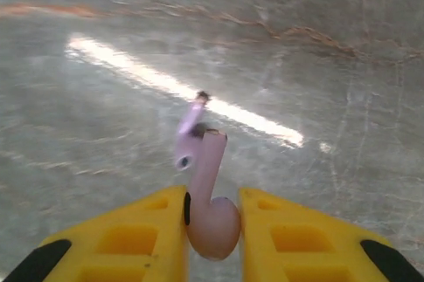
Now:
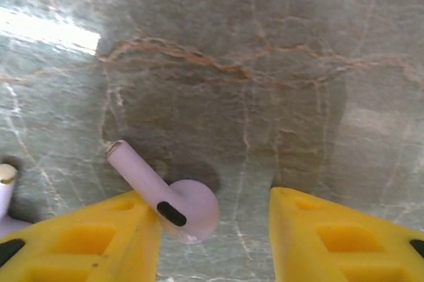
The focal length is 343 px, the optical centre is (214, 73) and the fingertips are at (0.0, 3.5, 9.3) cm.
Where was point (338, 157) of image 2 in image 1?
[408, 118]
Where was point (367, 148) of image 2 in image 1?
out of view
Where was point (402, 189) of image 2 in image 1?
out of view
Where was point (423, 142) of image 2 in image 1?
out of view
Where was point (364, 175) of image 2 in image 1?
out of view
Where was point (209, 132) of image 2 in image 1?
[326, 89]
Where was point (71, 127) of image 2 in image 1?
[246, 77]
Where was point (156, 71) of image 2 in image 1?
[304, 46]
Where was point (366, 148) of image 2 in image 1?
out of view
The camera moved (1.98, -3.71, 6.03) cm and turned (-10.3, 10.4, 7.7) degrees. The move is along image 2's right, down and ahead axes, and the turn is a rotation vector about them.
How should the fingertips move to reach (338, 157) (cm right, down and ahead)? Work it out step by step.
In image 1: (408, 118)
Lens distortion: small
Corrected for the turn = (408, 118) rotated by (10.3, -10.4, -7.7) degrees = (333, 35)
Parallax in y = 35 - 157 = -122 px
Pixels from centre = 35 - 73 = -38 px
Depth = (focal length * move down - pixels from centre * move ahead) / parallax = (343 * (-3.71) - (-38) * 6.03) / (-122) = (-1272.53 - (-229.14)) / (-122) = -1043.39 / (-122) = 8.6 cm
Right of the camera = (x - centre x) * depth / focal length = (338 - 214) * 8.6 / 343 = 3.1 cm
Down from the camera = (y - centre y) * depth / focal length = (157 - 73) * 8.6 / 343 = 2.1 cm
Offset = (right, down, depth) - fingertips = (3.1, 2.1, 8.6) - (0.0, 3.5, 9.3) = (3.1, -1.4, -0.7) cm
Between the fingers? maybe
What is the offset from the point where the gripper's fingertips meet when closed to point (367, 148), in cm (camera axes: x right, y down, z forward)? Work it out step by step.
In image 1: out of view, so can't triangulate
Depth ≈ 8.3 cm
Right of the camera = (x - centre x) * depth / focal length = (367 - 214) * 8.3 / 343 = 3.7 cm
Down from the camera = (y - centre y) * depth / focal length = (148 - 73) * 8.3 / 343 = 1.8 cm
Offset = (right, down, depth) - fingertips = (3.7, 1.8, 8.3) - (0.0, 3.5, 9.3) = (3.7, -1.7, -1.0) cm
Between the fingers? no
